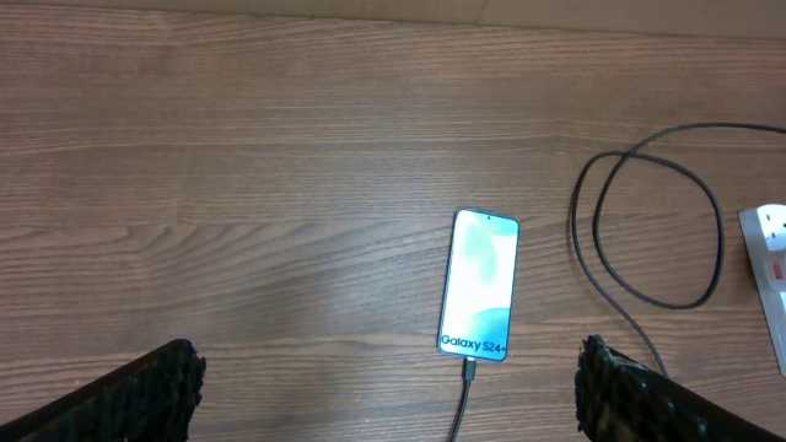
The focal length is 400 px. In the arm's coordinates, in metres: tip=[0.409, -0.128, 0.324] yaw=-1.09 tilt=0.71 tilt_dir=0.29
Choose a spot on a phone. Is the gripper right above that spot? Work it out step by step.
Phone: at (484, 244)
Where the gripper would land: (338, 326)
Error right in the image ≈ 0.158 m
Error up in the image ≈ 0.090 m
Image right, in the arm's axes = (cos(yaw), sin(yaw)) = (cos(-1.09), sin(-1.09)) = (0.462, -0.887)
Image up, in the arm's axes = (-sin(yaw), cos(yaw)) = (0.887, 0.462)
Move = error right × image right + error up × image up = 0.158 × (0.462, -0.887) + 0.090 × (0.887, 0.462) = (0.153, -0.099) m
New position = tip + move = (0.409, -0.128) + (0.153, -0.099) = (0.562, -0.227) m
Distance to move = √(0.153² + (-0.099)²) = 0.182 m
Lined up (within 0.02 m)? 0.182 ≥ 0.02, so no
